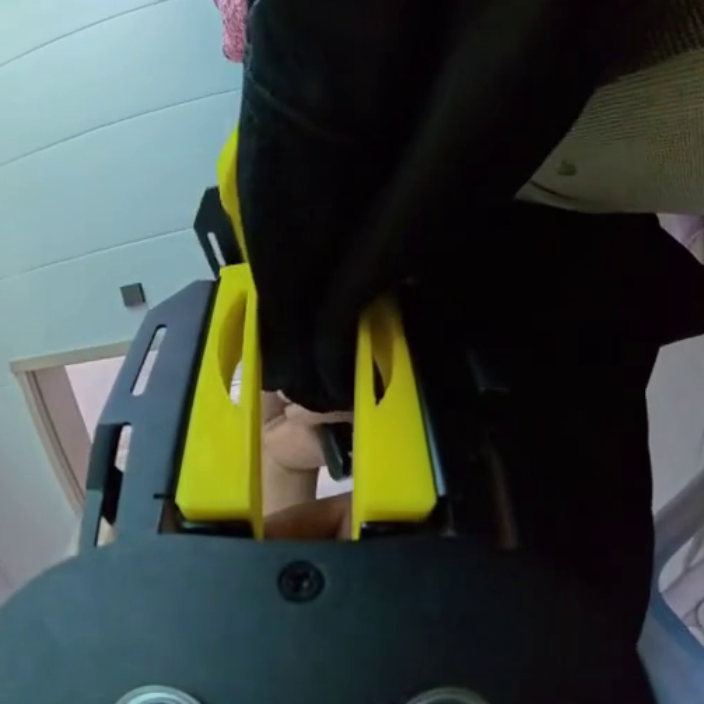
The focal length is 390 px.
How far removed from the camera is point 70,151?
1.651m

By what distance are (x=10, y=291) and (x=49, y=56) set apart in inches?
58.68

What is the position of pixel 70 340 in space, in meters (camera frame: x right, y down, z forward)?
(-1.698, -0.013, 2.008)

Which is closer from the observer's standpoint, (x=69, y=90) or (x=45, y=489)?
(x=69, y=90)

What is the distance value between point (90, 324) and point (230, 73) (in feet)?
5.429

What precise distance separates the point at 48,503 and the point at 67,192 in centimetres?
231.5

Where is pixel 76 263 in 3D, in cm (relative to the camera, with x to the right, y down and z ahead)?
(-158.6, -46.4, 186.8)

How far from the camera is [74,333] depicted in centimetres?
200.0

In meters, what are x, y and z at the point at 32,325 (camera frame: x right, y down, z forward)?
(-1.972, -0.093, 1.934)

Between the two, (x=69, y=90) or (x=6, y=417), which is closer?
(x=69, y=90)

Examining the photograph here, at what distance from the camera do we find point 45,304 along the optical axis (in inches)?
75.14

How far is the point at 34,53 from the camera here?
1378mm

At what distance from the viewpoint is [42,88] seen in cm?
147.7

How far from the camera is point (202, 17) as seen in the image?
151.7 centimetres

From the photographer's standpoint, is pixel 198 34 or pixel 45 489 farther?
pixel 45 489

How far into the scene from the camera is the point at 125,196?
1.796 metres

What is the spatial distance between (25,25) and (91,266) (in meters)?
1.675

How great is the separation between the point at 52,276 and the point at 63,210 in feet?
1.326

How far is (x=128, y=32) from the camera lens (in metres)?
1.468

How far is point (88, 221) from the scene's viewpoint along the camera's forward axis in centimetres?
180.4

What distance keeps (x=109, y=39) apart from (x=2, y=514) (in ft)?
12.115
